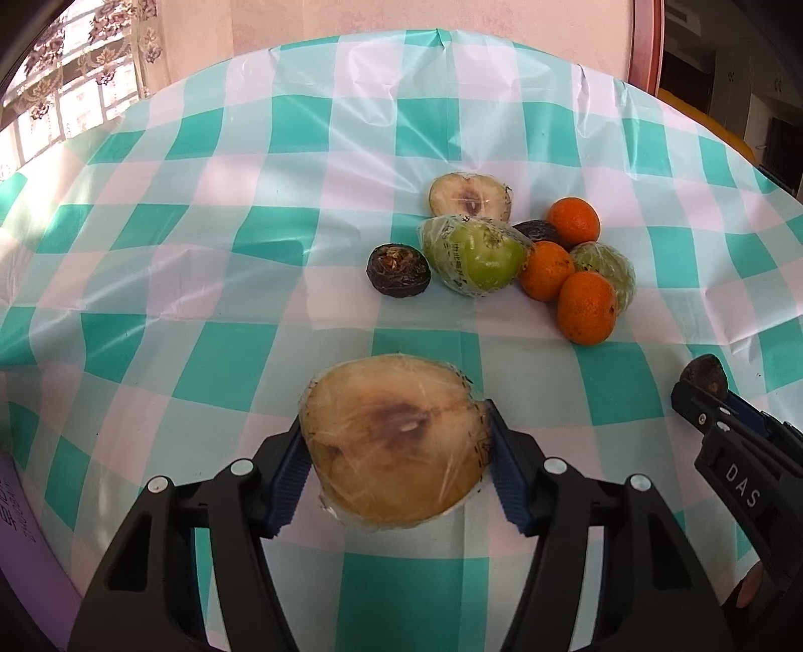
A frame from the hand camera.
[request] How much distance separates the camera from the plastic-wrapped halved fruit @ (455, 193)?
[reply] 21.2 centimetres.
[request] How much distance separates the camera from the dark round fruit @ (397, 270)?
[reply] 17.8 centimetres.
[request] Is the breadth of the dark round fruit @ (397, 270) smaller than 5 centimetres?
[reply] Yes.
